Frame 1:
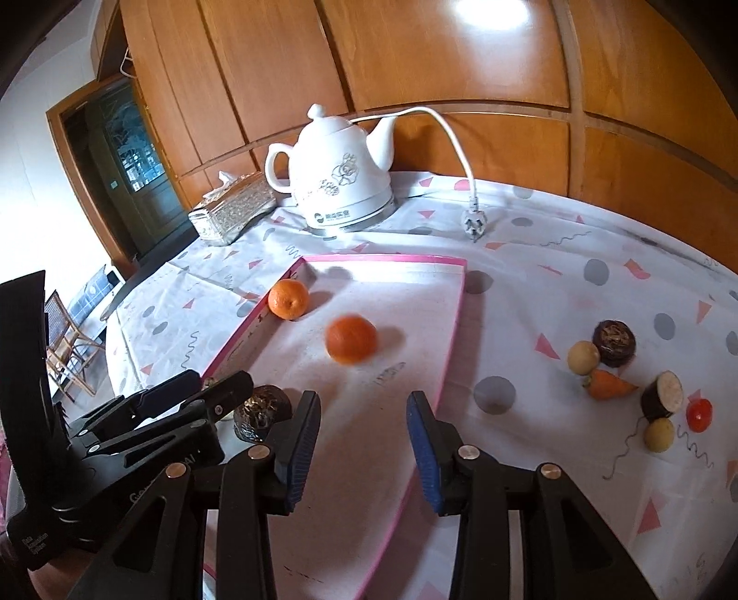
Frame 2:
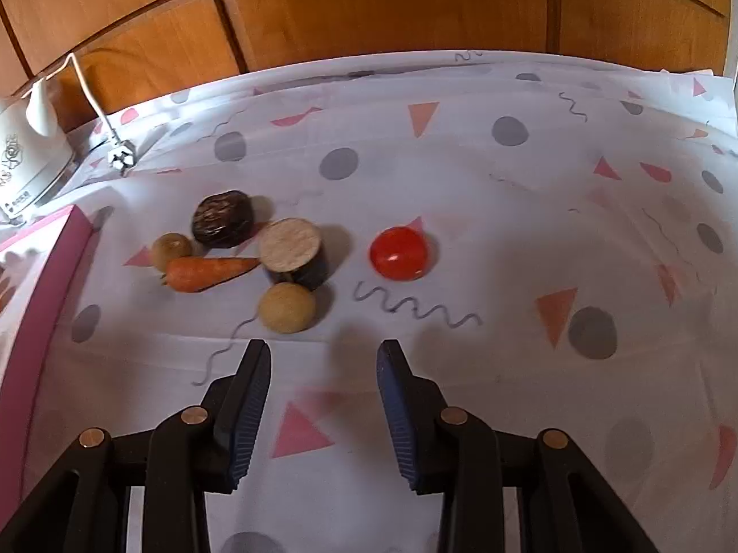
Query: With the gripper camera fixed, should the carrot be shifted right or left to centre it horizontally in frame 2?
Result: Right
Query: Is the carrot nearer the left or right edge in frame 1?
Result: Right
